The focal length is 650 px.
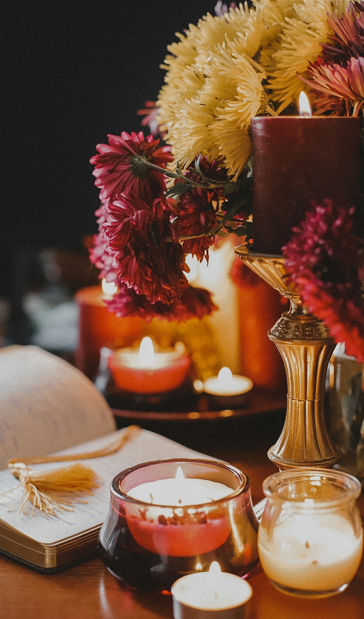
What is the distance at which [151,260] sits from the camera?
0.47m

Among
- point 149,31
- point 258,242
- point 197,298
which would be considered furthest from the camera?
point 149,31

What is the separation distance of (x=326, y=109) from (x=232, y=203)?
11 cm

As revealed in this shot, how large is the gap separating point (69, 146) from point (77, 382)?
4.23ft

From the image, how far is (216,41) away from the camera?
525 millimetres

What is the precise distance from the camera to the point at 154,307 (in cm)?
56

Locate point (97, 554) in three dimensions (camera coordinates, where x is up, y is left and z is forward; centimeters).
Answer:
(-20, 7, 52)

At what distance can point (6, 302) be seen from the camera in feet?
6.64

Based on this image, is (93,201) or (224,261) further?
(93,201)

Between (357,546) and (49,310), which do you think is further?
(49,310)

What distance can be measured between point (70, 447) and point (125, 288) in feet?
0.78

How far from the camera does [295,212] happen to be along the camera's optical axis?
0.44 meters

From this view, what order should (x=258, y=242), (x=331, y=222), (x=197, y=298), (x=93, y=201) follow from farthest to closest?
1. (x=93, y=201)
2. (x=197, y=298)
3. (x=258, y=242)
4. (x=331, y=222)

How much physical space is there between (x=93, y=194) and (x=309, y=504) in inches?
65.6

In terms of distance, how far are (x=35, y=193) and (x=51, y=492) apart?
160cm

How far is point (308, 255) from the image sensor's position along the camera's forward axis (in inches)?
15.3

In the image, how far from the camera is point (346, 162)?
1.46 feet

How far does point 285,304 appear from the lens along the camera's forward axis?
0.78 m

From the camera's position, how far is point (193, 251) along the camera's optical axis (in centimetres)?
49

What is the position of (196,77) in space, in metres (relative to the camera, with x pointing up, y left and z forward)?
(0.18, -0.01, 0.52)

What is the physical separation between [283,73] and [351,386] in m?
0.31

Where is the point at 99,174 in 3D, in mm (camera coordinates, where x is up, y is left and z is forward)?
(102, 62, 496)

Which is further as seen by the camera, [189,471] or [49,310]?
[49,310]
